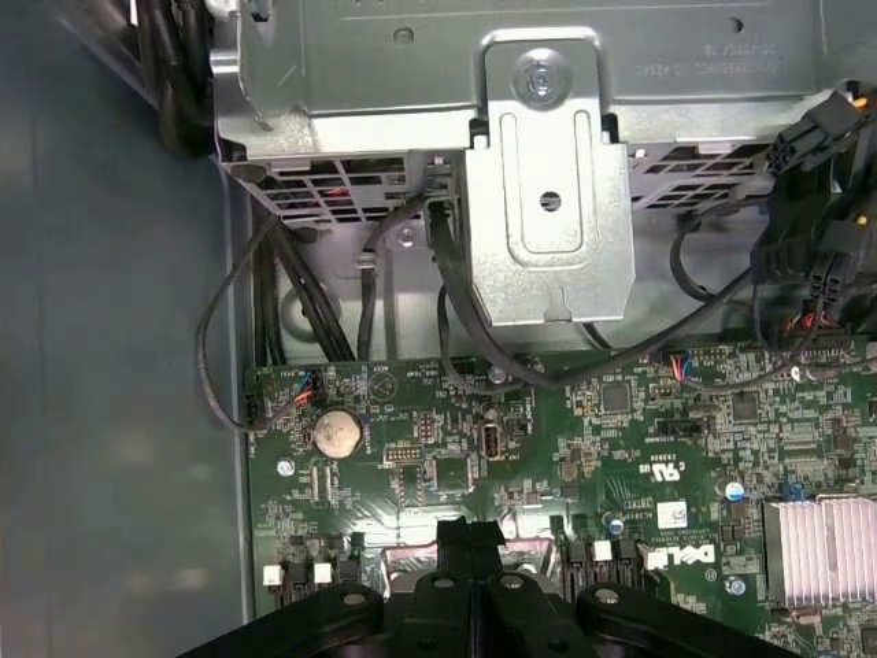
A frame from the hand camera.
Operator: Which of the image's two halves, right or left, should you print if you want the finned heatsink out of the print?
Robot: Left.
Operator: Stitching this image onto the left end of a panorama, would the finned heatsink sit nearer the stitch line than the far edge?
Robot: Yes.
Operator: If the green motherboard seen at (632, 455) were pushed to the right in the image, would it end up nearer the photo's centre?
Robot: No.
Operator: A gripper starting at the camera moves straight at a fixed speed. Which of the metal bracket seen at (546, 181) or the finned heatsink takes more time to reach?
Robot: The finned heatsink.
